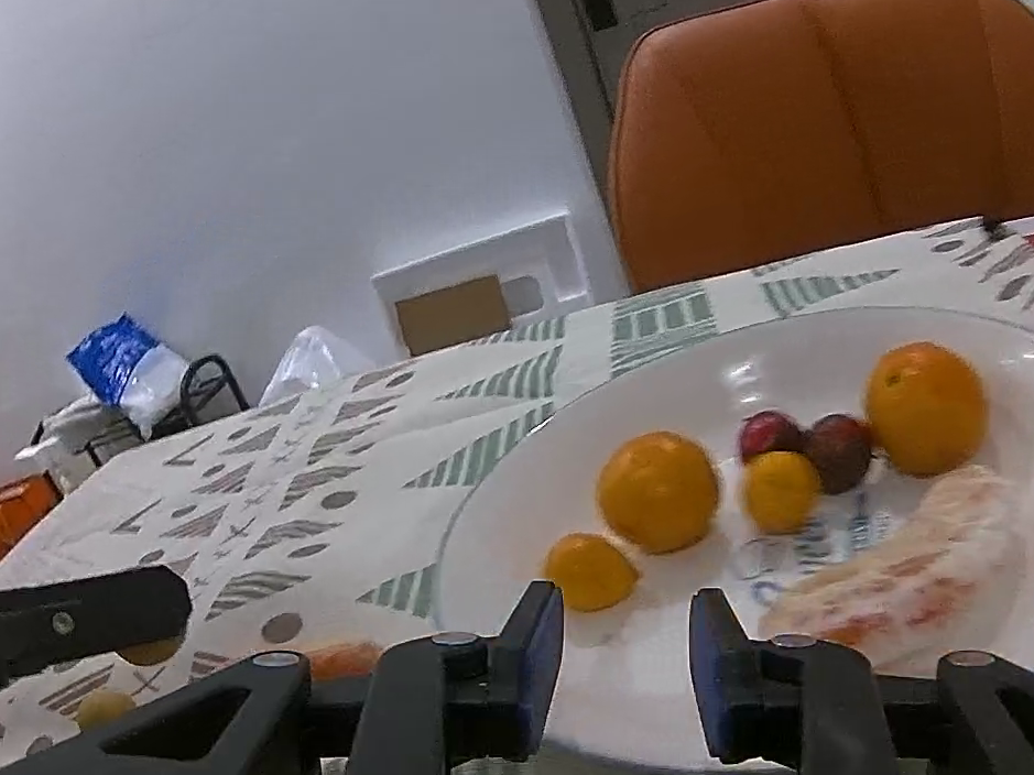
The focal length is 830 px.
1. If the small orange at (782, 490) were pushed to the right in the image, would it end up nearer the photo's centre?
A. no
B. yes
A
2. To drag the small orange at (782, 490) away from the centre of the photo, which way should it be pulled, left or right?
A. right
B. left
A
